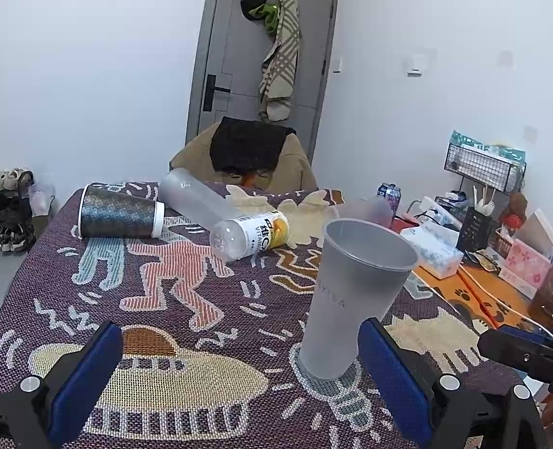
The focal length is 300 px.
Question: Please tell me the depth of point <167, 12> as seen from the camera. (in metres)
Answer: 1.362 metres

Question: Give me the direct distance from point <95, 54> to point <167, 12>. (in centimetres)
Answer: 50.2 centimetres

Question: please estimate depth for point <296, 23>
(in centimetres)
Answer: 156.5 centimetres

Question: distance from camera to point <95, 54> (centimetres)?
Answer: 130.5 centimetres

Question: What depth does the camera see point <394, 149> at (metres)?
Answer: 1.359 metres

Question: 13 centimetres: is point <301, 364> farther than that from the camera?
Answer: Yes

